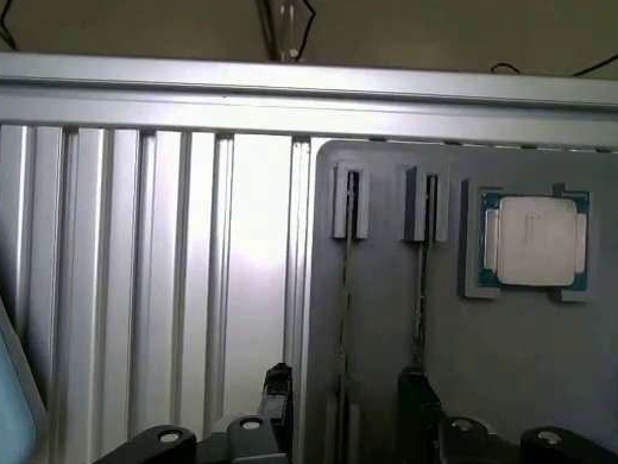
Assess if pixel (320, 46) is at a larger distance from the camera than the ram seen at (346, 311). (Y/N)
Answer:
Y
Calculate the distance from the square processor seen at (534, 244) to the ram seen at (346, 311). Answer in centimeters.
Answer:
9 cm
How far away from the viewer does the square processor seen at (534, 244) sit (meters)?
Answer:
0.22 m
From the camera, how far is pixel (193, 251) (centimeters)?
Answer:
24 cm
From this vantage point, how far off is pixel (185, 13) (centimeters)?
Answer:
109 cm
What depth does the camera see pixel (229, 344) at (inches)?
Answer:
9 in
